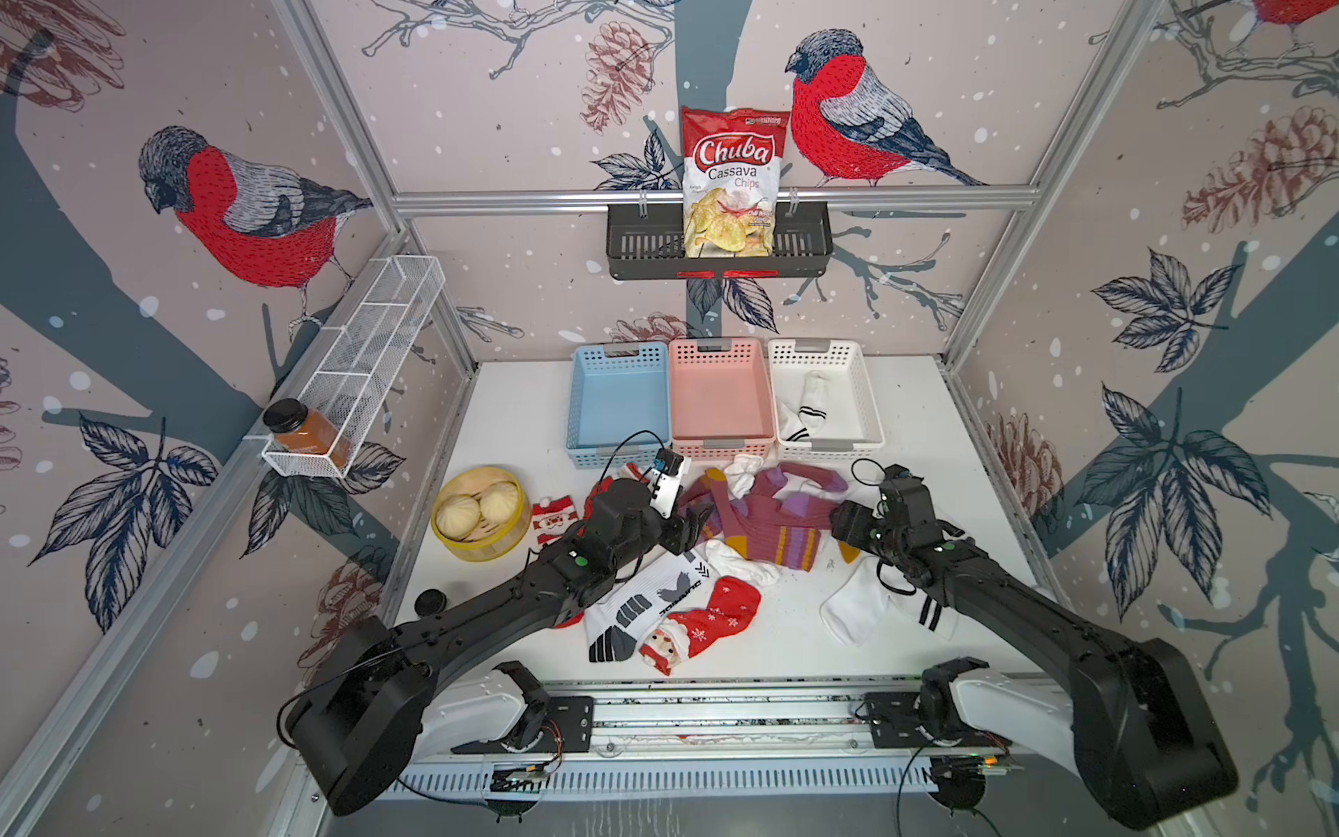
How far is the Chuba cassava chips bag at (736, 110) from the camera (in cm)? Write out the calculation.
Actual size ≈ 18.7 cm
Edges: (681, 108), (791, 113)
Size in pixels = √((791 − 681)² + (113 − 108)²) = 110 px
Focal length ≈ 510 px
Distance = focal length × actual size / size in pixels = 510 × 18.7 / 110 = 86.7 cm
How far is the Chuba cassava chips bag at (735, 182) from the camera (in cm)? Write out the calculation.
Actual size ≈ 25.0 cm
Edges: (735, 108), (735, 257)
Size in pixels = 257 − 108 = 149 px
Distance = focal length × actual size / size in pixels = 510 × 25.0 / 149 = 85.6 cm
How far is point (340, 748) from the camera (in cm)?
40.9
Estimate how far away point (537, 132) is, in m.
0.893
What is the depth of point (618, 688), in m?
0.799
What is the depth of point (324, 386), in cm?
74.7
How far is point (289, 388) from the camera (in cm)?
69.9
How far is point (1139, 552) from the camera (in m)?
0.773
